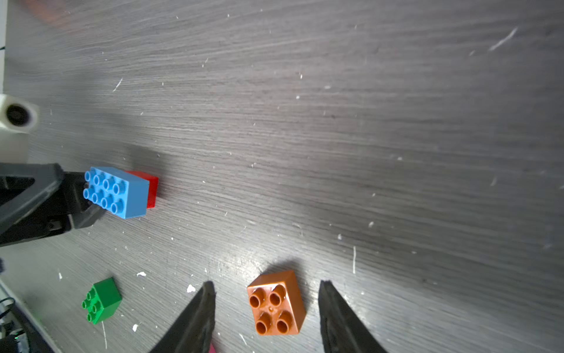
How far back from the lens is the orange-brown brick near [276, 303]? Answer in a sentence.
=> It's about 0.132m away.
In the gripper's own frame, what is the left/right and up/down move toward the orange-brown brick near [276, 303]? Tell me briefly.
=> 0.002m to the right and 0.041m down, roughly.
